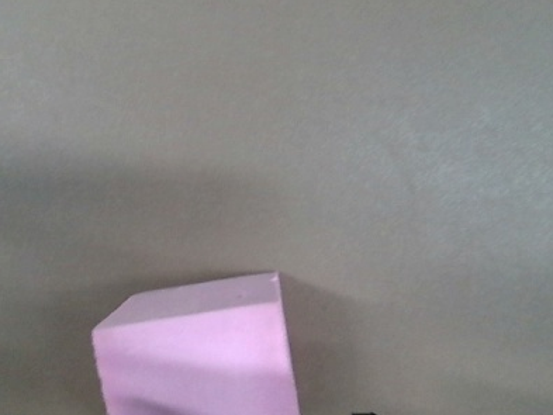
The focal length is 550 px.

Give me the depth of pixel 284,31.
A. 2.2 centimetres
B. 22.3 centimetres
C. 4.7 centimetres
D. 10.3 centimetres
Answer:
B.
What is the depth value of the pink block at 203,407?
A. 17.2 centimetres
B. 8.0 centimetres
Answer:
A.
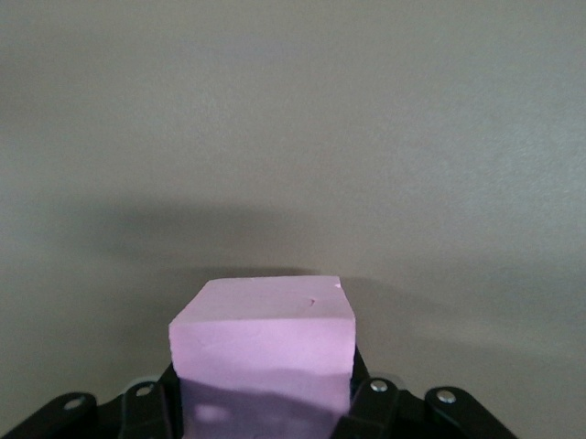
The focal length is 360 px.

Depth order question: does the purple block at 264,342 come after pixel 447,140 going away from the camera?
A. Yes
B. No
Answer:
B.
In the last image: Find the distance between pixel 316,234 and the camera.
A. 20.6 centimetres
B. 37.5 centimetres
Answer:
A.
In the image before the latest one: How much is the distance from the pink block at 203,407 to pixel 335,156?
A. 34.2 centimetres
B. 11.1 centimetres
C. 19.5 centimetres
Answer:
B.
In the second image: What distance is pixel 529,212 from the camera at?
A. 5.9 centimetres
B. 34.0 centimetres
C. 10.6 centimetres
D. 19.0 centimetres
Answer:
D.
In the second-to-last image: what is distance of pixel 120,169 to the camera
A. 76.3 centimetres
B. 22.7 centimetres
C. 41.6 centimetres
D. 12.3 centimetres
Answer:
B.
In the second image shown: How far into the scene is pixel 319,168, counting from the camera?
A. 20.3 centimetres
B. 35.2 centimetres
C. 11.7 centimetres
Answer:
A.
